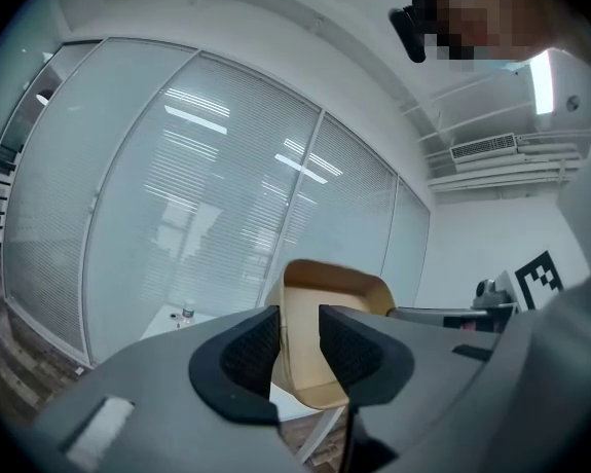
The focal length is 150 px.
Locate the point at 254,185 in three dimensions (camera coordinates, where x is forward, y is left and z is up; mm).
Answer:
(880, 245, 303)

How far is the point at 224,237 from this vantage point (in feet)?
2.692

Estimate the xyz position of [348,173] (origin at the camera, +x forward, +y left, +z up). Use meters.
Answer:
(1.225, -0.456, 0.540)

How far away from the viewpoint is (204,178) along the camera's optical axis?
2.473 feet

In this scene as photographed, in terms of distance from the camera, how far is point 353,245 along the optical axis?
1.256m

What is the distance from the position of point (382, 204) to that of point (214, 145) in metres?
1.544

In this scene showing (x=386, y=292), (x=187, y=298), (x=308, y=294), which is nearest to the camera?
(x=308, y=294)

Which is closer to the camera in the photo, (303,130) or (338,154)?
(303,130)

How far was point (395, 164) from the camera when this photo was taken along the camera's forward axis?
5.231ft

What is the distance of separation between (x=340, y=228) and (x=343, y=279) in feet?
3.495

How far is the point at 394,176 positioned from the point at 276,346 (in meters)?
2.037

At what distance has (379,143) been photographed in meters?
1.462

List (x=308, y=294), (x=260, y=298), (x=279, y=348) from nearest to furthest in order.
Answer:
(x=279, y=348), (x=308, y=294), (x=260, y=298)

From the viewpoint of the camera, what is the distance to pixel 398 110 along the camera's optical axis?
5.806 ft

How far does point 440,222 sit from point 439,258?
2.109ft

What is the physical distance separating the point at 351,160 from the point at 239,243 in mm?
1137

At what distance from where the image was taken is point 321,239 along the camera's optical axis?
1107 millimetres

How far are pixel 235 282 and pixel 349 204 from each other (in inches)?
40.64

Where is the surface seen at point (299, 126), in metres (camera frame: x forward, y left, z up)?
(0.988, -0.028, 0.801)

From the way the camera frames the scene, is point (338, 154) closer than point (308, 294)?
No

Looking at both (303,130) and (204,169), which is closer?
(204,169)

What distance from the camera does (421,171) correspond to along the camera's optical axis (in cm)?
201.6

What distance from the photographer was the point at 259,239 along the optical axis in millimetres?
908
